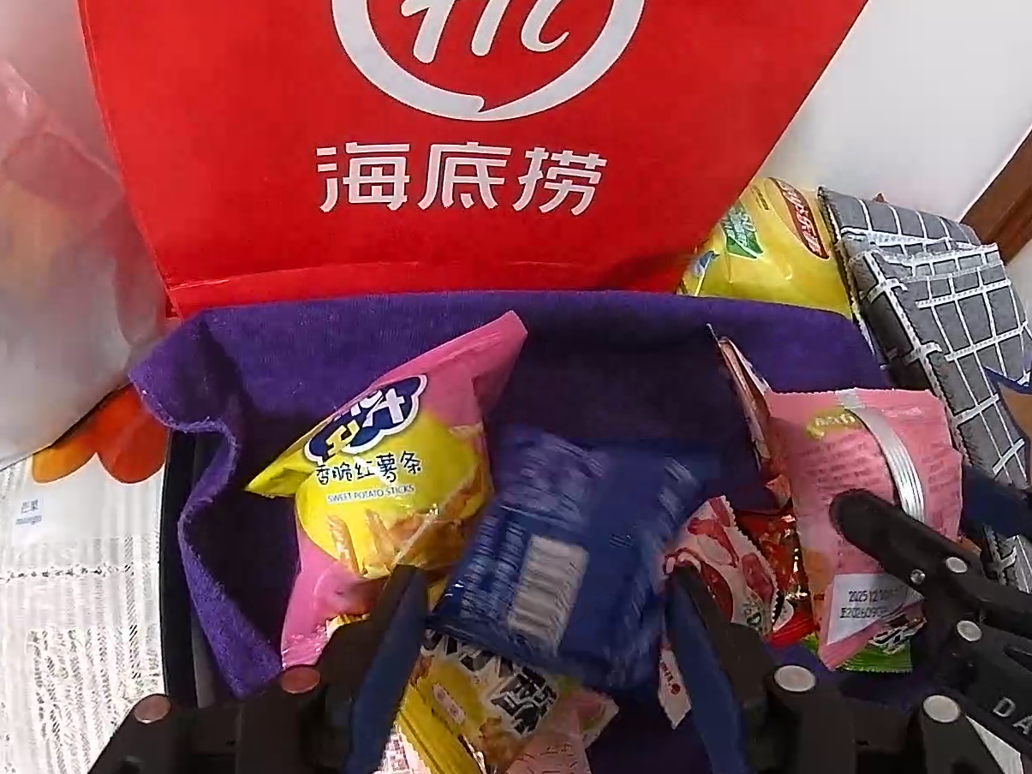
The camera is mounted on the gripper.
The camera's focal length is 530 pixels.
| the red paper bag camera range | 11 cm |
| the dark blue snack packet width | 4 cm |
